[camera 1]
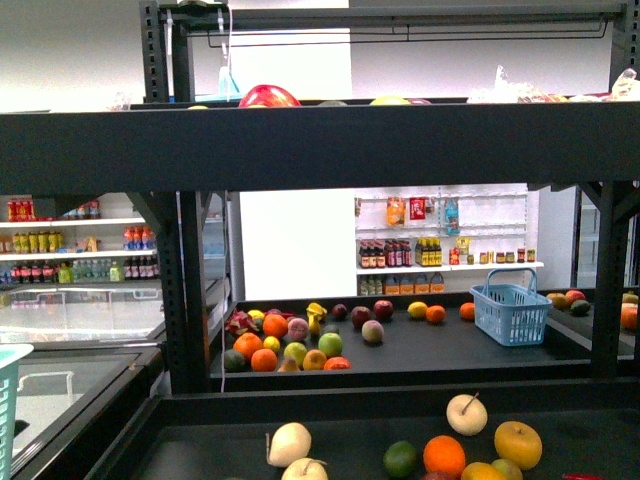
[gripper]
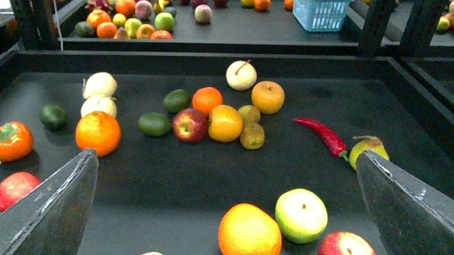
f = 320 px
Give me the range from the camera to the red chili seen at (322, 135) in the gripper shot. About 74.5 cm.
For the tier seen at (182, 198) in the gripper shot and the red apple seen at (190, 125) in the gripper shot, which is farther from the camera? The red apple.
